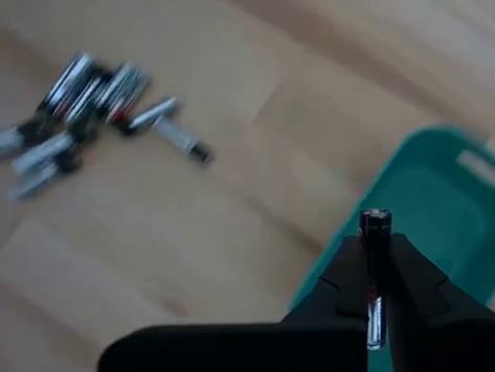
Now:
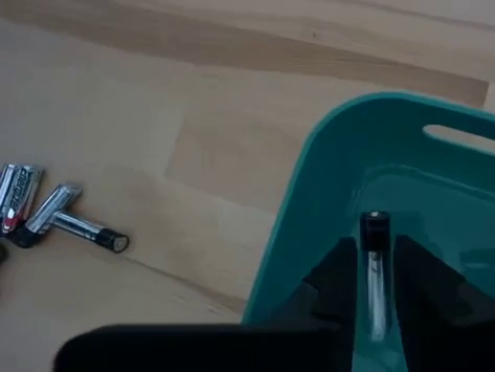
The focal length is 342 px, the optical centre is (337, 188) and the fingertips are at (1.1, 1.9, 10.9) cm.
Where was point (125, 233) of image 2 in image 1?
[210, 150]
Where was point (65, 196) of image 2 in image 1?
[170, 107]
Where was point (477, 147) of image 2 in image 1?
[478, 173]
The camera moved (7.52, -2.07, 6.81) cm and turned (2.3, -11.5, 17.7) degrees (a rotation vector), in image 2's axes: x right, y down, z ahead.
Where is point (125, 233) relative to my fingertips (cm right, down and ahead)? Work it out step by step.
Match in image 1: (210, 150)
Lens distortion: small
Corrected for the turn = (210, 150) rotated by (-2.3, 11.5, -17.7) degrees = (280, 193)
Disparity in x = 280 − 125 = 155 px
Pixels from centre = 280 − 337 = -57 px
Depth = (focal length × move right − pixels from centre × move ahead) ÷ disparity = (342 × 7.52 − (-57) × 6.81) ÷ 155 = (2571.84 − (-388.17)) ÷ 155 = 2960.01 ÷ 155 = 19.1 cm
Right of the camera ≈ -12.0 cm
Down from the camera ≈ 2.5 cm
Offset = (right, down, depth) − fingertips = (-12.0, 2.5, 19.1) − (1.1, 1.9, 10.9) = (-13.1, 0.6, 8.2) cm
Is that point where the fingertips would close? no
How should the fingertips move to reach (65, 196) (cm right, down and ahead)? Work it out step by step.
Match in image 1: (170, 107)
Lens distortion: small
Corrected for the turn = (170, 107) rotated by (-2.3, 11.5, -17.7) degrees = (235, 167)
Disparity in x = 235 − 65 = 170 px
Pixels from centre = 235 − 337 = -102 px
Depth = (focal length × move right − pixels from centre × move ahead) ÷ disparity = (342 × 7.52 − (-102) × 6.81) ÷ 170 = (2571.84 − (-694.62)) ÷ 170 = 3266.46 ÷ 170 = 19.2 cm
Right of the camera ≈ -15.5 cm
Down from the camera ≈ 0.4 cm
Offset = (right, down, depth) − fingertips = (-15.5, 0.4, 19.2) − (1.1, 1.9, 10.9) = (-16.6, -1.5, 8.3) cm
Is that point where the fingertips would close? no
